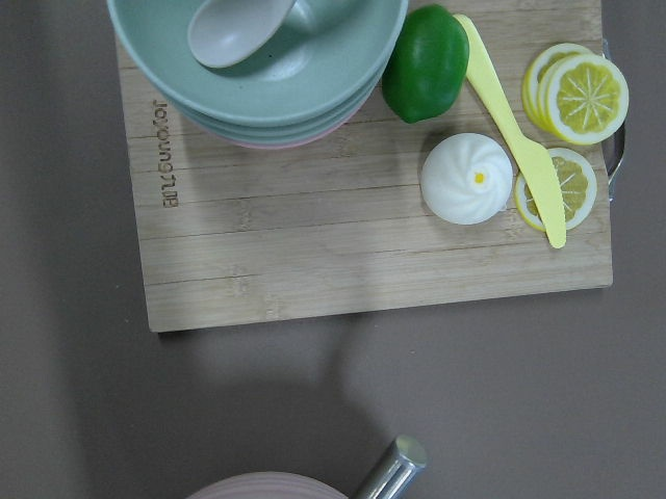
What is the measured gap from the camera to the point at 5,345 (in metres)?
0.334

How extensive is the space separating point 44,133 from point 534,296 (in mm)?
365

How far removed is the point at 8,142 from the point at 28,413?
0.189m

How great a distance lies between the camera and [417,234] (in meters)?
0.334

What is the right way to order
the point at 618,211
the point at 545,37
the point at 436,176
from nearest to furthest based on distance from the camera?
the point at 436,176 → the point at 545,37 → the point at 618,211

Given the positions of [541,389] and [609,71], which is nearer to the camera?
[609,71]

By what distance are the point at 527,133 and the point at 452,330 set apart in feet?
0.491

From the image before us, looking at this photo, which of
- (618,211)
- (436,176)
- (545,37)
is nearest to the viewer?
(436,176)

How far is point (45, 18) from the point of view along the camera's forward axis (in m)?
0.317

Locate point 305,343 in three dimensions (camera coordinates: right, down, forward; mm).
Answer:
(-21, 70, 350)

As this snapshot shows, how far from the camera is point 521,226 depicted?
339mm

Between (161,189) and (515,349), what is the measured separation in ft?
0.916

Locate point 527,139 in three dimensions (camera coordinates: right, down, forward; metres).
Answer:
(0.131, -0.074, 0.328)

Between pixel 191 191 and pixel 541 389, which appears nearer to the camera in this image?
pixel 191 191

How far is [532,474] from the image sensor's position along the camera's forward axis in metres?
0.372

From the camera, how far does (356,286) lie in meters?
0.334

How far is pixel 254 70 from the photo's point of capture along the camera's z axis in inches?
10.23

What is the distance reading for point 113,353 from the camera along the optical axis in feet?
1.117

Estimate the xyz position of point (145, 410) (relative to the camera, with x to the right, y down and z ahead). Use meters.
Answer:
(-0.136, 0.117, 0.346)

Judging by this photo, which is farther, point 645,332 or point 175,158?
point 645,332

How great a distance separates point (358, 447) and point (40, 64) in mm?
348

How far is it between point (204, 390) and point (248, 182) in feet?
0.503

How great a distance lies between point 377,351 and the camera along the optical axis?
354mm
